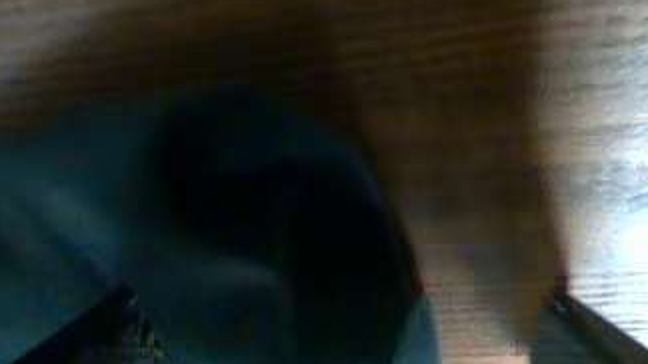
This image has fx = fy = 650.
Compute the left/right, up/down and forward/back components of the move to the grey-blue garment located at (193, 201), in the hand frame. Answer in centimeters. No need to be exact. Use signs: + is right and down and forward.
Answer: [-2, -2, +1]
